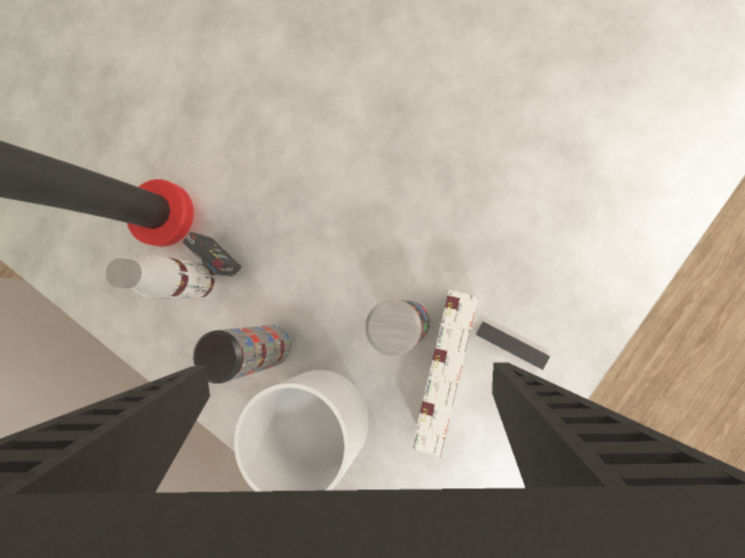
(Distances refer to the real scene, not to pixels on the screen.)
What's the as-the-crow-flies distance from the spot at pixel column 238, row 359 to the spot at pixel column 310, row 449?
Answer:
183 millimetres.
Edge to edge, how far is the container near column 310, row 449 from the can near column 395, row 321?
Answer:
77 millimetres.
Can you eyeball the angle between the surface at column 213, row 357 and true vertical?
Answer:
90 degrees.
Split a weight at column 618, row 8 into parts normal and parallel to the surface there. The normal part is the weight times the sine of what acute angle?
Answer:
90 degrees.
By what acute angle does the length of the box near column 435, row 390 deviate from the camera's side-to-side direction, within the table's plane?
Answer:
76 degrees.
